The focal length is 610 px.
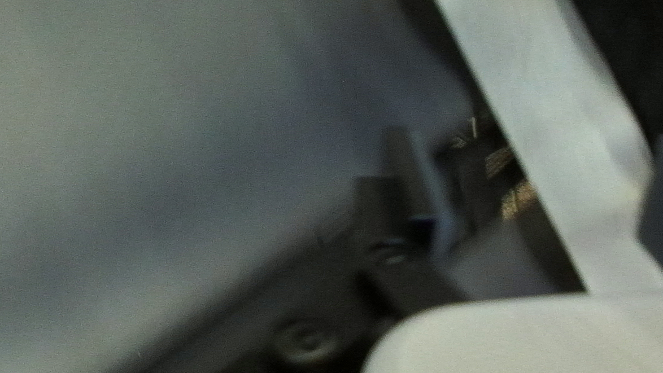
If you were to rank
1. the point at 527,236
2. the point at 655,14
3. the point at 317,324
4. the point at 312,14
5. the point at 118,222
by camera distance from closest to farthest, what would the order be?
1. the point at 317,324
2. the point at 118,222
3. the point at 655,14
4. the point at 312,14
5. the point at 527,236

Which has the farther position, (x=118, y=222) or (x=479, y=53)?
(x=479, y=53)

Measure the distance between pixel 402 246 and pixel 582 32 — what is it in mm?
167

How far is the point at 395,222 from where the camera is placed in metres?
0.122

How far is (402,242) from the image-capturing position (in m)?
0.113

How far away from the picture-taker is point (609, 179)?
0.262m

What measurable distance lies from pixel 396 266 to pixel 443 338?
0.032m

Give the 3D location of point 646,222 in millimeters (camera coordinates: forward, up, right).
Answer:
(155, -9, 76)

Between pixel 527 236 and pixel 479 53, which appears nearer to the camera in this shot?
pixel 479 53

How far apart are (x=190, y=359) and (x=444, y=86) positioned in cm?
17.3

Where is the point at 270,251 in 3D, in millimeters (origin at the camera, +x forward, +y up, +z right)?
(220, -23, -22)

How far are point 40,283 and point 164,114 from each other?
0.070 m

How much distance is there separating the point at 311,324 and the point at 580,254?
0.727 ft

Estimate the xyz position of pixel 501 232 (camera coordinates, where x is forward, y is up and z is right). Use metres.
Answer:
(0.314, -0.023, 0.084)

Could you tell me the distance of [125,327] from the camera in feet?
0.600

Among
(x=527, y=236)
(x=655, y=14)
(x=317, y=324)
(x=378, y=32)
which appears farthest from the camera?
(x=527, y=236)

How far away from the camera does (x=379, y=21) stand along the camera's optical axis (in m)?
0.283

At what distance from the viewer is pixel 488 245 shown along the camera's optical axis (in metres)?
0.309

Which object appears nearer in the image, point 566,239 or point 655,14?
point 655,14

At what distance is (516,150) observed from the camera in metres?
0.285

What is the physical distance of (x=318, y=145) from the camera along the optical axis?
9.63 inches

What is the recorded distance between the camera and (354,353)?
3.82 inches

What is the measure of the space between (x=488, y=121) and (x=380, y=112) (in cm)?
5.7
